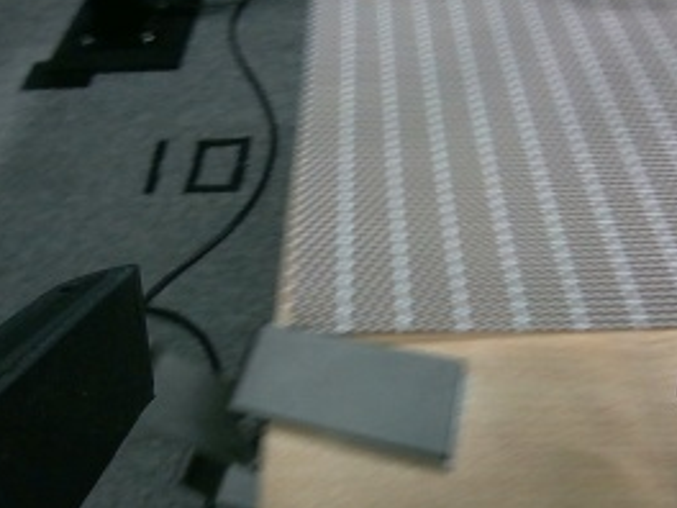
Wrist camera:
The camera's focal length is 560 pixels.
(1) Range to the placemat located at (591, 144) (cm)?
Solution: 15.2 cm
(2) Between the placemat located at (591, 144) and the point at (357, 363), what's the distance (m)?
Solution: 0.092 m
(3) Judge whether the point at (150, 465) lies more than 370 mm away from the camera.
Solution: Yes
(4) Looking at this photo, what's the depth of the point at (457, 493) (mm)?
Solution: 99 mm
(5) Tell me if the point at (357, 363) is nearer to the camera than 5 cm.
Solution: No
